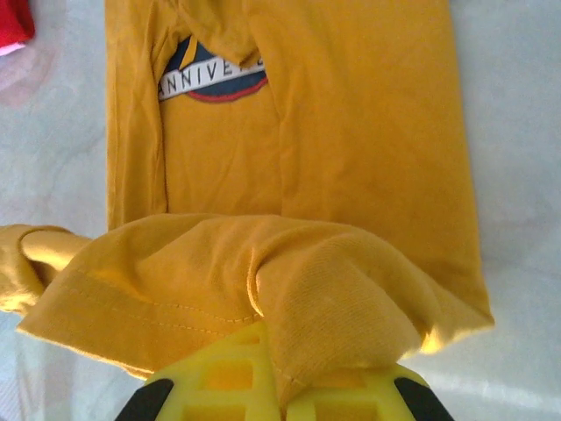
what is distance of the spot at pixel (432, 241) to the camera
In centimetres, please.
16.5 centimetres
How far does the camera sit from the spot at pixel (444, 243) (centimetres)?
16.2 centimetres
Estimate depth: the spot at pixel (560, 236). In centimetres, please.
14.3 centimetres
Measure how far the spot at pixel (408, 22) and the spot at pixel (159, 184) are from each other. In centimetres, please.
20.1 centimetres
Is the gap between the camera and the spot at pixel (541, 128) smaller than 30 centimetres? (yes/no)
yes
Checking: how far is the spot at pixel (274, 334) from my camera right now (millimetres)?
73 millimetres
